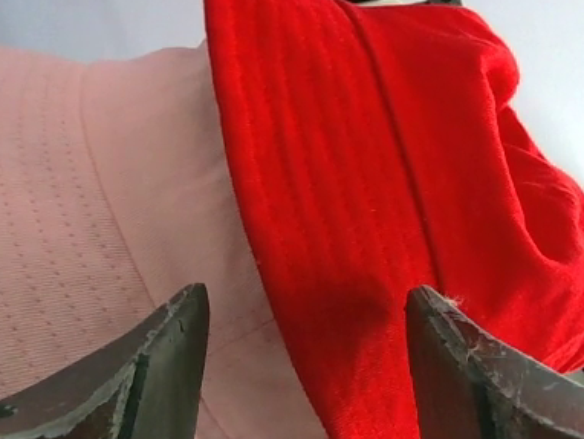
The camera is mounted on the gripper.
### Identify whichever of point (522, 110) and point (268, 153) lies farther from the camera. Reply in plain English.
Between point (522, 110) and point (268, 153), the greater distance from the camera belongs to point (522, 110).

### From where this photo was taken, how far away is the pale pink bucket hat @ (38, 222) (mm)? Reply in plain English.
The image puts the pale pink bucket hat @ (38, 222) at a depth of 153 mm.

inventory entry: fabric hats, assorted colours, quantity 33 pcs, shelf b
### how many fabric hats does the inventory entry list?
the entry lists 33 pcs.

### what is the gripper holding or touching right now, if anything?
it doesn't seem to have a grip on anything, though there's red fabric in view between its fingers.

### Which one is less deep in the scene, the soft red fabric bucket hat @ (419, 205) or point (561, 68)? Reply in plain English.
Between the soft red fabric bucket hat @ (419, 205) and point (561, 68), the one closer to the camera is the soft red fabric bucket hat @ (419, 205).

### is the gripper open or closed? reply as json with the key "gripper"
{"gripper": "open"}

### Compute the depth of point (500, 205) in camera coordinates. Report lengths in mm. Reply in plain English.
The camera sees point (500, 205) at a depth of 163 mm.

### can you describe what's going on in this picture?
it's a close-up of two soft fabric items, one pale pink with rows of stitching and one bright red with stitched ridges, and they look like hats. the red one overlaps the pink one on a pale grey surface. two dark gripper fingers reach in from the bottom corners.

